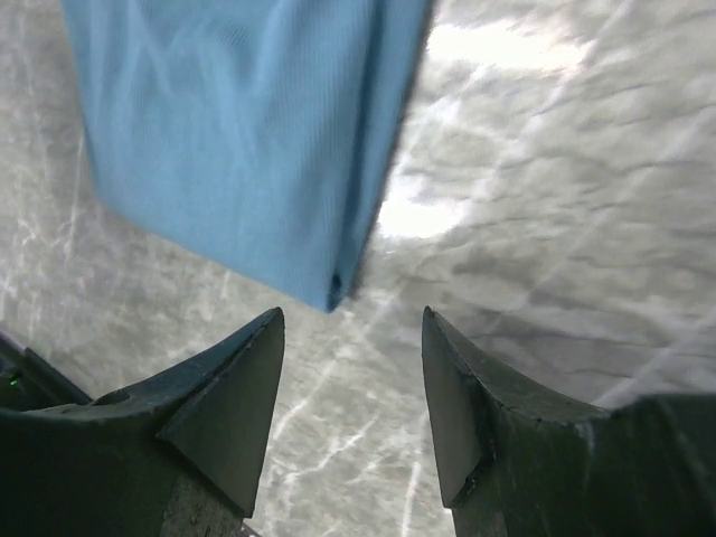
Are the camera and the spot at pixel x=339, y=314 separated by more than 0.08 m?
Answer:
Yes
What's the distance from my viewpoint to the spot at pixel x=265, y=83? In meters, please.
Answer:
Depth: 0.151 m.
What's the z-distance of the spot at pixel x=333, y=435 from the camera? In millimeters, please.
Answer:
213 mm from the camera.
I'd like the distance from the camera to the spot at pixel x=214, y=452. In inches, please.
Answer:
I'd estimate 3.3 in.
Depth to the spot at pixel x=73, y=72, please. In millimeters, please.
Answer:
I'd estimate 248 mm.
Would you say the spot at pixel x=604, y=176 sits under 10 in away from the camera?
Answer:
Yes
